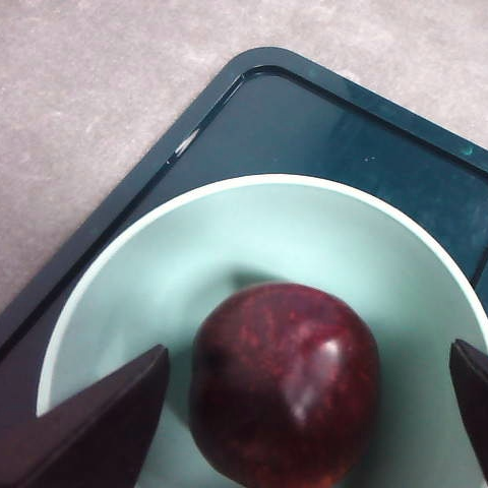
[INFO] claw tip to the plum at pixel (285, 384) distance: 1.1 centimeters
